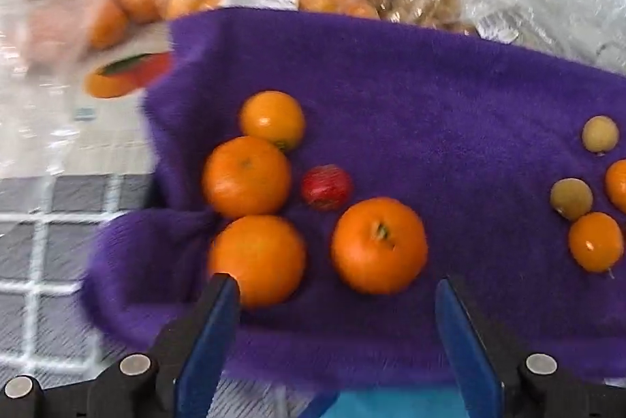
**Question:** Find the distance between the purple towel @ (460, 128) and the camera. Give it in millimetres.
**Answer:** 253 millimetres.

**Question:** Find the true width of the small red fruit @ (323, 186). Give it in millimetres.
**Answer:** 25 millimetres.

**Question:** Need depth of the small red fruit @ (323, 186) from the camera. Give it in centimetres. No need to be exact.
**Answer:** 20 centimetres.

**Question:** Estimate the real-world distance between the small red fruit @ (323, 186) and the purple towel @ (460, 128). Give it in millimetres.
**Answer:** 105 millimetres.

